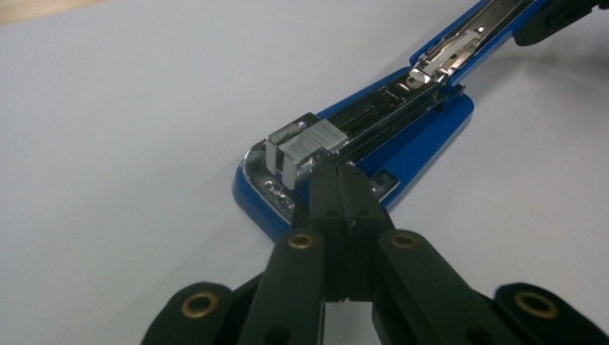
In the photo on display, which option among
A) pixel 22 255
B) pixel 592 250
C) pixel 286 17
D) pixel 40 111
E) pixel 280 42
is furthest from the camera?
pixel 286 17

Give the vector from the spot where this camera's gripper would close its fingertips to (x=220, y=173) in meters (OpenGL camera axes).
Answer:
(-0.048, 0.007, -0.027)

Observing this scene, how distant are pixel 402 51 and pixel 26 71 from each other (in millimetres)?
228

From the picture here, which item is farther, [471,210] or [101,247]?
[471,210]

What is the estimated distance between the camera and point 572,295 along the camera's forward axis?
0.392 feet

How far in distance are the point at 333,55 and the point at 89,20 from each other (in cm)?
16.4

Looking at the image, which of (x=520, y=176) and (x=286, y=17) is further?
(x=286, y=17)

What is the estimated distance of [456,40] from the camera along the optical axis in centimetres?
16.5

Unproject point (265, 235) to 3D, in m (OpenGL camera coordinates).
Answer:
(-0.016, -0.025, -0.124)

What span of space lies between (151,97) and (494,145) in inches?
7.33

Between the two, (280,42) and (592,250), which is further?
(280,42)

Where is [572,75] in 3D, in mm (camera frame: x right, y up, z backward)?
(187, 68, -216)

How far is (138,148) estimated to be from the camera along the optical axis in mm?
145

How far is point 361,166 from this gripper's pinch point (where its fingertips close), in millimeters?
20

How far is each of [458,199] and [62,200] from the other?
6.71 inches

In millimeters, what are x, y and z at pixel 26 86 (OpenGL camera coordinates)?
(-147, 45, -164)

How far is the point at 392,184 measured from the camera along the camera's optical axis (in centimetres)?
12.6

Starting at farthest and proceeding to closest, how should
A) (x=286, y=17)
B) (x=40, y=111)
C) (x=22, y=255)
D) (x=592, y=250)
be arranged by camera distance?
(x=286, y=17)
(x=40, y=111)
(x=592, y=250)
(x=22, y=255)

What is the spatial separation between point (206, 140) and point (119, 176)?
0.133ft

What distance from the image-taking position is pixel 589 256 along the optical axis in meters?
0.131

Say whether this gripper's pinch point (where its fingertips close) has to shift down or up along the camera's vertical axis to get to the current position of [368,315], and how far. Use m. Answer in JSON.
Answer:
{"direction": "down", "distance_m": 0.043}

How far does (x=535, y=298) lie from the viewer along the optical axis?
5.6cm

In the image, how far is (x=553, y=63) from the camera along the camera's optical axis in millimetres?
223

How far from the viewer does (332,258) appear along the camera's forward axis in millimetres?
75

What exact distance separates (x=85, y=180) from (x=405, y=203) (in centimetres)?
13.9

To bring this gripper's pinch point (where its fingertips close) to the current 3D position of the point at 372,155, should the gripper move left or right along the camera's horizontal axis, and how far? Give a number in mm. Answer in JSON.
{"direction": "right", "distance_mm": 19}

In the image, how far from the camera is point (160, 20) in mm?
213
